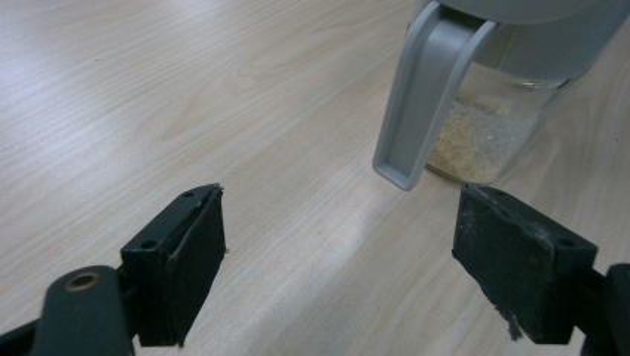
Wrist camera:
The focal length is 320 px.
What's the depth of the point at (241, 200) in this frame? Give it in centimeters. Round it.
17 centimeters.

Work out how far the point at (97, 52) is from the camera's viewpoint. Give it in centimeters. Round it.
26 centimeters.

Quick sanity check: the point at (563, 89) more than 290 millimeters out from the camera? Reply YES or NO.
NO.

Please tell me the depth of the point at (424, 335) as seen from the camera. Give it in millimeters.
127 millimeters.

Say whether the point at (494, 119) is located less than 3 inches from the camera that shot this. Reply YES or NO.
NO.

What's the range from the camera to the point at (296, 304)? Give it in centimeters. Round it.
14 centimeters.

